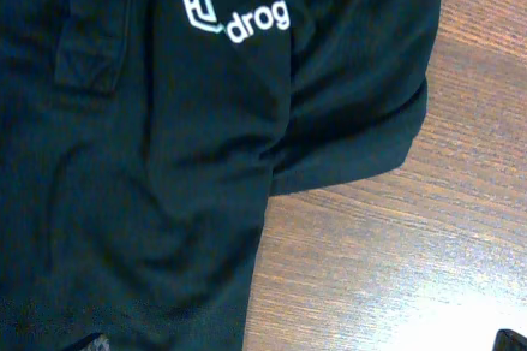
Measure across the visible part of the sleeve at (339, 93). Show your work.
True size ≈ 6.9 cm
Endpoints: (292, 87), (425, 106)
Size in the image = √((425 - 292)² + (106 - 87)²) = 134 px
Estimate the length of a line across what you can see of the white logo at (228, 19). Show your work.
True size ≈ 4.5 cm
Endpoints: (188, 19), (289, 21)
Size in the image = √((289 - 188)² + (21 - 19)²) = 101 px
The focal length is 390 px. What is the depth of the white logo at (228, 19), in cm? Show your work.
Depth = focal length · true size / size in the image = 390 · 4.5 / 101 = 17.4 cm
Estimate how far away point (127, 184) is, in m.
0.194
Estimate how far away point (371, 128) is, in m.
0.196
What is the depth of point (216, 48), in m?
0.177
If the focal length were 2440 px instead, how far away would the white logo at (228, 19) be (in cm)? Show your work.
Depth = focal length · true size / size in the image = 2440 · 4.5 / 101 = 108.7 cm
